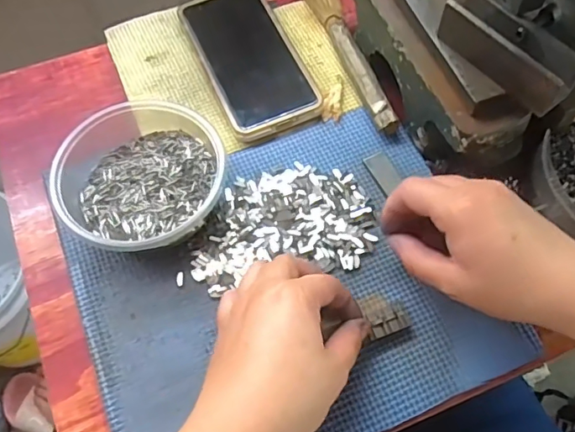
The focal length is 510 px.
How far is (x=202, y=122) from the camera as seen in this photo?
369mm

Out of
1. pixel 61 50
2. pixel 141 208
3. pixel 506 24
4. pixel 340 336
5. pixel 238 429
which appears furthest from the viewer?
pixel 61 50

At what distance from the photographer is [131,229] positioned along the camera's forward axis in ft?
1.161

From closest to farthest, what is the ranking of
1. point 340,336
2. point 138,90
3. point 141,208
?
1. point 340,336
2. point 141,208
3. point 138,90

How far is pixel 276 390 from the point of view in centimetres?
23.8

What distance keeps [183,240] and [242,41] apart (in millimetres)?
190

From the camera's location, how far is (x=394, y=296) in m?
0.345

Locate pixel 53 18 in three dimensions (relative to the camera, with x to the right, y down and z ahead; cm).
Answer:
(-28.0, -23.3, 65.1)

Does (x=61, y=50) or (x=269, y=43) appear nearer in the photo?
(x=269, y=43)

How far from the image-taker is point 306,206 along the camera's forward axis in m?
0.375

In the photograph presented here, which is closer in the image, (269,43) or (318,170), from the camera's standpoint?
(318,170)

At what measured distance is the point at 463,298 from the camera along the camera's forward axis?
11.65 inches

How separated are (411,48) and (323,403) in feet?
0.821

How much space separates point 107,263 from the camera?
371 millimetres

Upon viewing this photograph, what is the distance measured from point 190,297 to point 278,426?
141 mm

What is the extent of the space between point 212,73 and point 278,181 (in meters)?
0.117

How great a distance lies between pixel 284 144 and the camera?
1.359 feet

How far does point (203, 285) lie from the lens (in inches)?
14.01

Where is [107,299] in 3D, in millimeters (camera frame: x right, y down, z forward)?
(-125, 59, 358)

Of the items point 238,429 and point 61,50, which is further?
point 61,50

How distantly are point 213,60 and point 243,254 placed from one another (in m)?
0.180

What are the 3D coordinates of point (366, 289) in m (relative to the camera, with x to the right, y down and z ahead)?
(0.055, 0.052, 0.350)

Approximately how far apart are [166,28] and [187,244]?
223 mm
